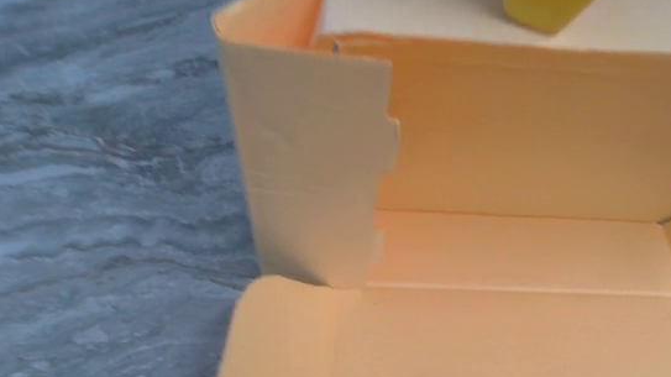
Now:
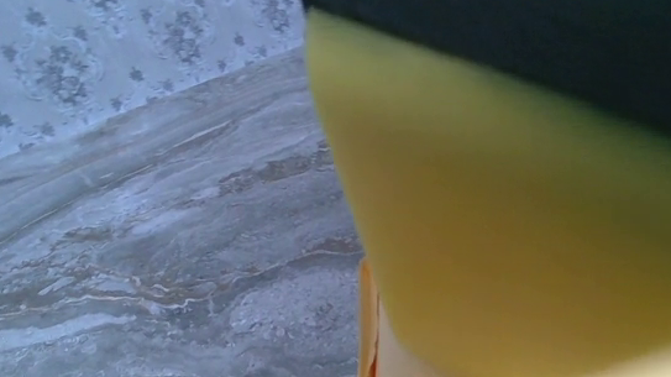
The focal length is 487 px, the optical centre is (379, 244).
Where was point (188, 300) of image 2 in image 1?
[157, 159]
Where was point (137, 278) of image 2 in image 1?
[100, 139]
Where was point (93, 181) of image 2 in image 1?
[29, 51]
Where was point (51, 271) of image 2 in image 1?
[0, 127]
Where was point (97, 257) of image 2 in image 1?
[50, 118]
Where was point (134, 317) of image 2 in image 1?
[102, 169]
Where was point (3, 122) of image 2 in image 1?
out of view
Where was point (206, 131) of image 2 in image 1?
[151, 20]
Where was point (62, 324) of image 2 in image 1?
[25, 171]
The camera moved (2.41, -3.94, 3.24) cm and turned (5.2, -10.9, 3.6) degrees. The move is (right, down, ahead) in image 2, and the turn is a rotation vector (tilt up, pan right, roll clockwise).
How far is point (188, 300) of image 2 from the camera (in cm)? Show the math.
Match in image 1: (157, 159)
Lens distortion: small
Without the rotation = (157, 159) rotated by (-5.2, 10.9, -3.6) degrees = (260, 218)
Parallax in y = 218 - 300 = -82 px
Pixels from centre = 218 - 244 = -26 px
Depth = (focal length * move down - pixels from centre * move ahead) / parallax = (487 * (-3.94) - (-26) * 3.24) / (-82) = (-1918.78 - (-84.24)) / (-82) = -1834.54 / (-82) = 22.4 cm
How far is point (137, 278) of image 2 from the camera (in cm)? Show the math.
Match in image 1: (100, 139)
Lens distortion: small
Without the rotation = (100, 139) rotated by (-5.2, 10.9, -3.6) degrees = (211, 205)
Parallax in x = 211 - 137 = 74 px
Pixels from centre = 211 - 379 = -168 px
Depth = (focal length * move right - pixels from centre * move ahead) / parallax = (487 * 2.41 - (-168) * 3.24) / 74 = (1173.67 - (-544.32)) / 74 = 1717.99 / 74 = 23.2 cm
